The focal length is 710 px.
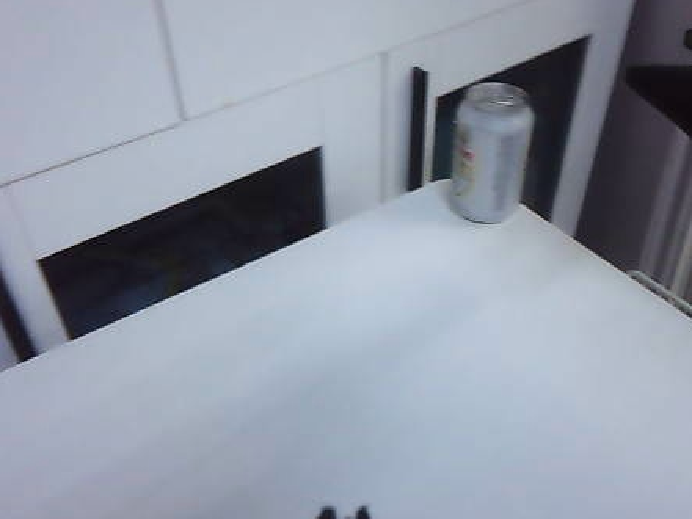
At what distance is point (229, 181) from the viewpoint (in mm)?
619

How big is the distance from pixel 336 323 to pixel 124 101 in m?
0.223

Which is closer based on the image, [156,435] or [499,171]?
[156,435]

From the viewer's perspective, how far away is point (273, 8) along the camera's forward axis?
549 millimetres

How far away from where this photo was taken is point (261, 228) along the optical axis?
0.675 metres

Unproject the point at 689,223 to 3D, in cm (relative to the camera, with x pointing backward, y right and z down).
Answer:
(-98.7, 49.4, -5.2)

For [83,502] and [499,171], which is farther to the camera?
[499,171]

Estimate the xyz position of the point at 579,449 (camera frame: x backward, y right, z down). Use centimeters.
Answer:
(-46.7, 15.6, 12.7)

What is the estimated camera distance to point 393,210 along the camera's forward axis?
2.173ft

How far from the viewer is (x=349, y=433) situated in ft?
1.585

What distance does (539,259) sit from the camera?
608mm

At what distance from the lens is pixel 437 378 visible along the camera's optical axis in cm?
51.5

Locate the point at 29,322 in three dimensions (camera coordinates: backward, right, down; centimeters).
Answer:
(-57.5, -24.1, 4.8)

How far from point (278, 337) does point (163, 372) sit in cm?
8.4

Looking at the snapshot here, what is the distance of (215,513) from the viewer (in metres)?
0.445

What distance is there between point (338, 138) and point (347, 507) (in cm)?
34.9

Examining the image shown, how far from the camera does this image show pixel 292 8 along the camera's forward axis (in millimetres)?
560

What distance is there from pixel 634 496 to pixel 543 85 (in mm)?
545

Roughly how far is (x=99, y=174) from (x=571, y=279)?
1.251ft

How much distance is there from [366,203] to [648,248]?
1.763 feet

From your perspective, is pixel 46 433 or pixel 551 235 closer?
pixel 46 433
